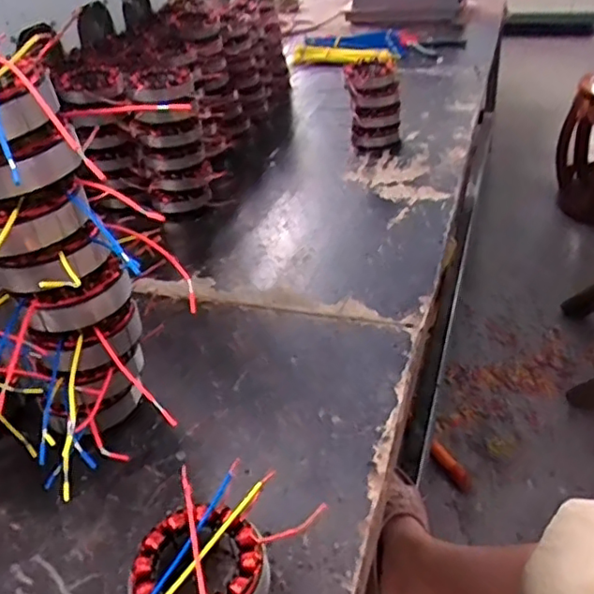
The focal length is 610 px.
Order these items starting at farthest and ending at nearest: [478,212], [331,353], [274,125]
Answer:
[478,212], [274,125], [331,353]

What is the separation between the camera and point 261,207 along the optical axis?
89.5 centimetres

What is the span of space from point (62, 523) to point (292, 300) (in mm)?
320

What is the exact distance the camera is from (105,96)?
2.630 feet

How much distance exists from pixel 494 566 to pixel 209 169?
618mm

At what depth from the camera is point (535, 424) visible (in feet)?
3.86

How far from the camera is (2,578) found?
43.1 cm

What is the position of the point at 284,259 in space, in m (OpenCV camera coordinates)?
(-0.016, -0.046, 0.751)

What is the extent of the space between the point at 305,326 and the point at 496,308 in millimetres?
957

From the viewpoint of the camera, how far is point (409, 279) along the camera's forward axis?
669 millimetres

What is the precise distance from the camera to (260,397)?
0.56 meters

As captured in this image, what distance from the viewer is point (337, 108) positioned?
112.5cm

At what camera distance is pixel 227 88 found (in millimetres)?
1114

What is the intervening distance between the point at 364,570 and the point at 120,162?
66.6 cm

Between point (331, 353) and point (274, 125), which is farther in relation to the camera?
point (274, 125)

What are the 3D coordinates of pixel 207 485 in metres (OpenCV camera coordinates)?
(-0.070, 0.149, 0.477)

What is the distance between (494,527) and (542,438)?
226 millimetres

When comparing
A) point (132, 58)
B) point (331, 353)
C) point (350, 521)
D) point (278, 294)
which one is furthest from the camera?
point (132, 58)

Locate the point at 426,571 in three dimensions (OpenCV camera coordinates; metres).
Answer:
(0.154, 0.326, 0.719)

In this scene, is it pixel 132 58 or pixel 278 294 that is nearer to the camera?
pixel 278 294

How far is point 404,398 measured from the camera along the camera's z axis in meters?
0.54

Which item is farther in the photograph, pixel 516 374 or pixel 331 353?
pixel 516 374

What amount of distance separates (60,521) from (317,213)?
20.28 inches
